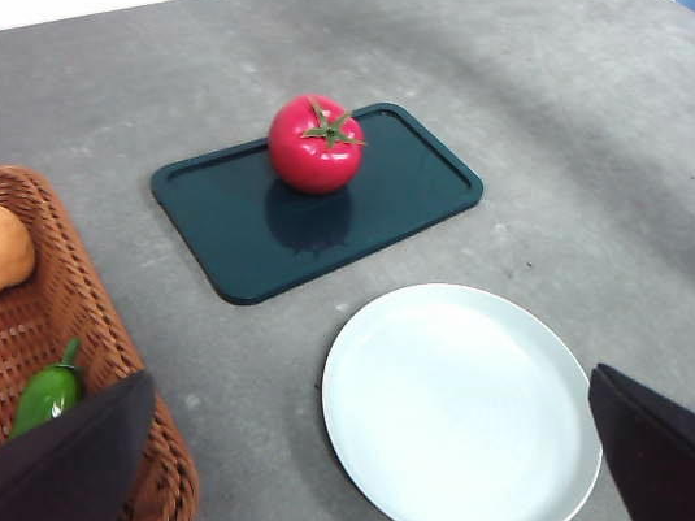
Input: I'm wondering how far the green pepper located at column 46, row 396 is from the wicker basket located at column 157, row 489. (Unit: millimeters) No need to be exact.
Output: About 86 mm.
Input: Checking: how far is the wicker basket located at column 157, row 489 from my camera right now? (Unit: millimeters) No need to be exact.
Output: About 300 mm.
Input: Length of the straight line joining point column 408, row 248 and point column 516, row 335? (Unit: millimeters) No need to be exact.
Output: About 116 mm.
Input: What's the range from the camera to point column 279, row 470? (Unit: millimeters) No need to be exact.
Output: About 366 mm.
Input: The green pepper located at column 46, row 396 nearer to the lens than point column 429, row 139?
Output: Yes.
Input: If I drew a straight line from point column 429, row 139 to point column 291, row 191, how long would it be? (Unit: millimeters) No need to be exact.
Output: About 160 mm.
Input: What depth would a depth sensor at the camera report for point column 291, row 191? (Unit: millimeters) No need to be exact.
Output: About 521 mm.
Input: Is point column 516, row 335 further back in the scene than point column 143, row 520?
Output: Yes.
